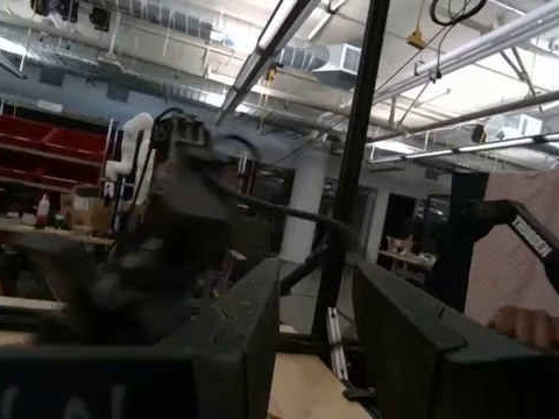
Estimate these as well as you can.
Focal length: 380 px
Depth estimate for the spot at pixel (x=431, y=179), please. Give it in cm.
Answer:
Roughly 484.3 cm.
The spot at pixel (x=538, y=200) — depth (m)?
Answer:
Roughly 2.217 m.
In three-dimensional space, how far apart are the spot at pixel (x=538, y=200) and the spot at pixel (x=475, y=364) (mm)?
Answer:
Roughly 2653 mm.
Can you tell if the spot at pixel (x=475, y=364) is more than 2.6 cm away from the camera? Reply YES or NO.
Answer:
YES.
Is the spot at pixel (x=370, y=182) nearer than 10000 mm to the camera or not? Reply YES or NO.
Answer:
YES.
